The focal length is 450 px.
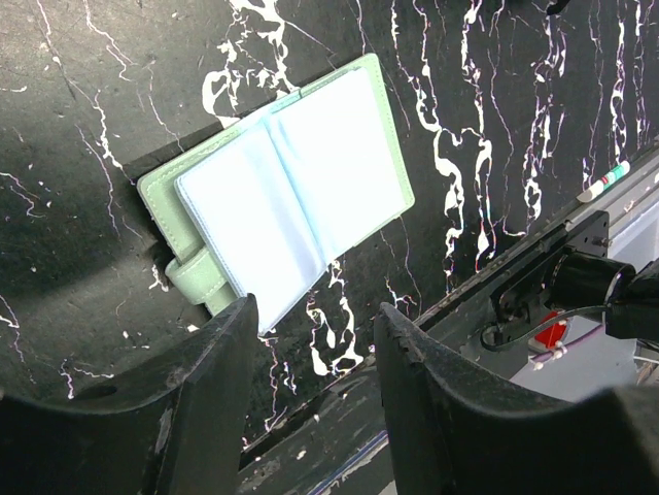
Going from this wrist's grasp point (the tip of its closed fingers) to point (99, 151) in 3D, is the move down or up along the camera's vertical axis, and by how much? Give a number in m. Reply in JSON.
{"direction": "up", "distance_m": 0.062}

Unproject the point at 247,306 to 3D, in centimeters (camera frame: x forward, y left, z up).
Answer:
(13.4, 2.5, -1.8)

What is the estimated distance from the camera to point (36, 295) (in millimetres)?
192

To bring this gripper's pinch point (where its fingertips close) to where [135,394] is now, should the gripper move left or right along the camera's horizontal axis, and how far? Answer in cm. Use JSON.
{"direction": "left", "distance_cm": 2.6}

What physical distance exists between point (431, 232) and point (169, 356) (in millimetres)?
271

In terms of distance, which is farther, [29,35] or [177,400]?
[29,35]

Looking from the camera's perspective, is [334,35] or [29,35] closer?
[29,35]

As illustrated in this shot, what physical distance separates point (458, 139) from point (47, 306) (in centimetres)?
28.1

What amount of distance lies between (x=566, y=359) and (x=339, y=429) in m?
0.349

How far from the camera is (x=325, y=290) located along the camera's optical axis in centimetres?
29.0

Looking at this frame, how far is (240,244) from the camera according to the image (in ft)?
0.733

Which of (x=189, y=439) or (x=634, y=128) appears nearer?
(x=189, y=439)

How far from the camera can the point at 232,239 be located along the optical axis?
0.220 metres

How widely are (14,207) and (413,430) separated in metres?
0.182

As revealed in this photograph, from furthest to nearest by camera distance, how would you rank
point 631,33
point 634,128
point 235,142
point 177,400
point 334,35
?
point 634,128, point 631,33, point 334,35, point 235,142, point 177,400

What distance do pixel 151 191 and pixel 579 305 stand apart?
0.400 metres

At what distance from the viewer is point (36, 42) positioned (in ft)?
0.563

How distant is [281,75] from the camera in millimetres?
237

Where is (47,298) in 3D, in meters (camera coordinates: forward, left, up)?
(0.195, 0.126, -0.023)

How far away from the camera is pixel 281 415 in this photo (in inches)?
11.54

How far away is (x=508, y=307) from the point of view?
420 millimetres

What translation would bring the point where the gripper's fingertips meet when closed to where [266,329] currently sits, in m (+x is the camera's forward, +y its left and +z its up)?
(0.088, 0.028, -0.025)

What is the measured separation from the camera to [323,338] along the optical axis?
11.78 inches

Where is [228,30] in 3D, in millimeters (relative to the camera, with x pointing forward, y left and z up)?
(214, 49, 105)

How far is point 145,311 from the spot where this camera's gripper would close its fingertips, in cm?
11.5

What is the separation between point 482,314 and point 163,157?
0.313 metres

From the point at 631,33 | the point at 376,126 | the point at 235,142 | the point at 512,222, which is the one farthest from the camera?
the point at 631,33
